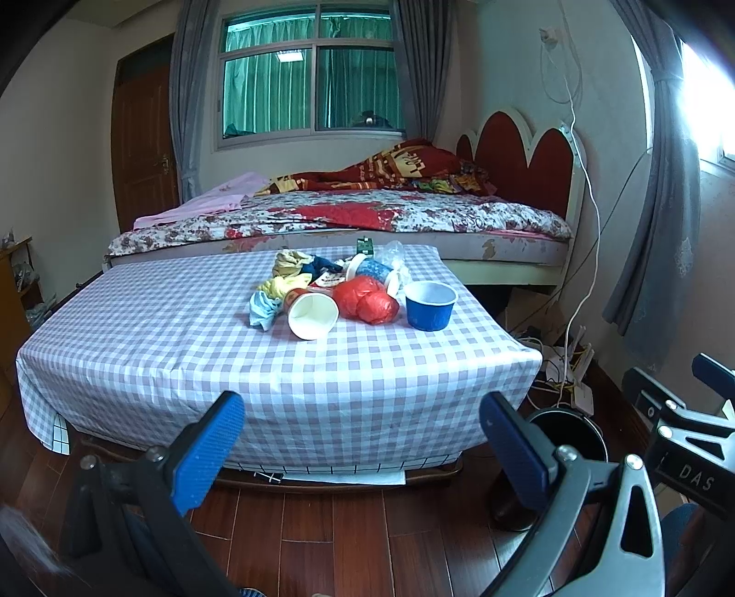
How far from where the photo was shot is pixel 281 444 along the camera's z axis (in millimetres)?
393

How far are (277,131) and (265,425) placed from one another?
2.310 m

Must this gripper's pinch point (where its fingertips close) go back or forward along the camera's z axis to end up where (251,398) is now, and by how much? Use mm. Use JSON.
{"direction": "forward", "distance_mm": 207}

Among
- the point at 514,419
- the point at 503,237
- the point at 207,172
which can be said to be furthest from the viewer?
the point at 207,172

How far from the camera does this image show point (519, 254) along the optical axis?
931mm

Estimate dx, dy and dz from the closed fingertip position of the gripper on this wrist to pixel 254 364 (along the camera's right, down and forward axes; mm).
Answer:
(-140, 34, 229)

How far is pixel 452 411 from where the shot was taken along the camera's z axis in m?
0.391

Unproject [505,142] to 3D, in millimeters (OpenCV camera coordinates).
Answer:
(859, -1003, 1258)

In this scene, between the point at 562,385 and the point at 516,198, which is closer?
the point at 562,385

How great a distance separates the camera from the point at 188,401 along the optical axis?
1.092ft

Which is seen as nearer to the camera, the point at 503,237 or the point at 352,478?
the point at 352,478

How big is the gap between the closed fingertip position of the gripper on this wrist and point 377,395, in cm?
23.2

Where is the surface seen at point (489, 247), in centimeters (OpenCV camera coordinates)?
(46.9, -23.5, 91.1)

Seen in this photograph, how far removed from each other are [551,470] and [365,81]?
2658mm

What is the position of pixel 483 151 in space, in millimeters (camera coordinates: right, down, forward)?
(838, -1090, 1528)

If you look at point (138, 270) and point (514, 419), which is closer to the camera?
point (514, 419)

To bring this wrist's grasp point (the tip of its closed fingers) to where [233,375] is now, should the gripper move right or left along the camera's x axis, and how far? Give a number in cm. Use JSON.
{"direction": "left", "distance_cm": 16.5}

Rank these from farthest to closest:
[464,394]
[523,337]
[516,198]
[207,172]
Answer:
1. [207,172]
2. [516,198]
3. [523,337]
4. [464,394]

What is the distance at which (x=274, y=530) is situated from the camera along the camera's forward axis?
0.479 meters

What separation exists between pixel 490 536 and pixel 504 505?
9.5 cm

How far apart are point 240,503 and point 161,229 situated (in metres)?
0.931

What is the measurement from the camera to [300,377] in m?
0.346

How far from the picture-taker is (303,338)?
1.348ft

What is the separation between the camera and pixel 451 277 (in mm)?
595

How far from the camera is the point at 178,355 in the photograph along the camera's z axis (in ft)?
1.202

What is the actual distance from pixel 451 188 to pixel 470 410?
1427 millimetres

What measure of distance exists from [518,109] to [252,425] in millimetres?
1871
